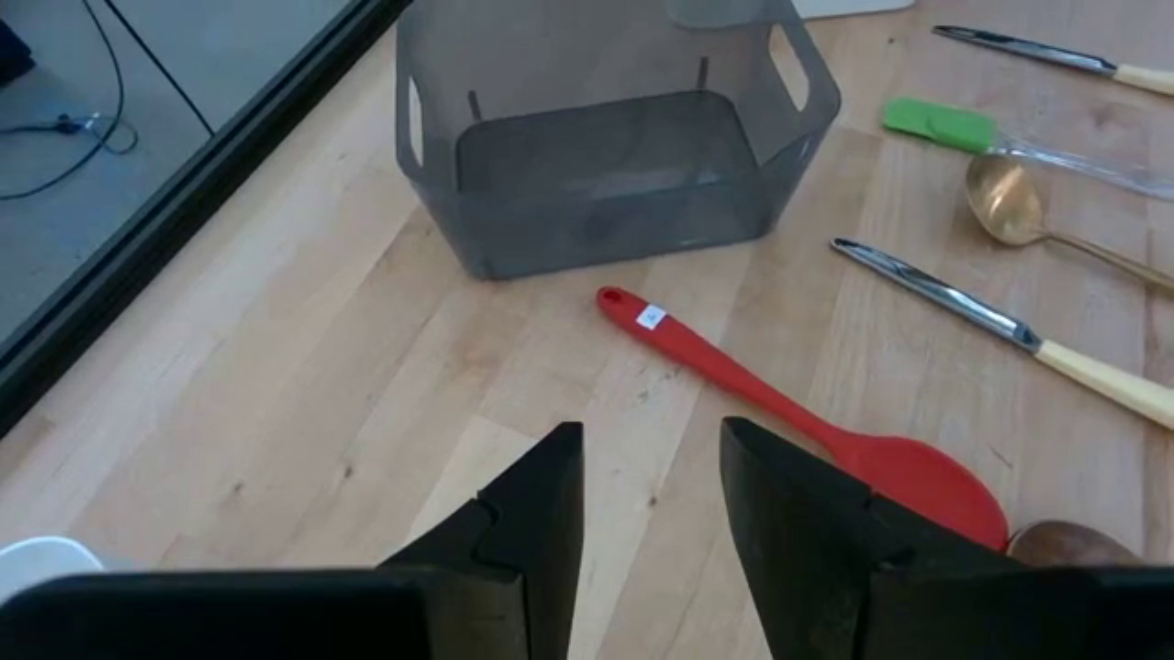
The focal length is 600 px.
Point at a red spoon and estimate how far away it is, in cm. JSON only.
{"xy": [789, 404], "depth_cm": 26.2}
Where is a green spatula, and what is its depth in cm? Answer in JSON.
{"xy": [940, 125], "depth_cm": 34.9}
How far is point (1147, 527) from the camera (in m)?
0.24
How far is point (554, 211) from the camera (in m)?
0.27
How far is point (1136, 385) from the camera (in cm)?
25.8
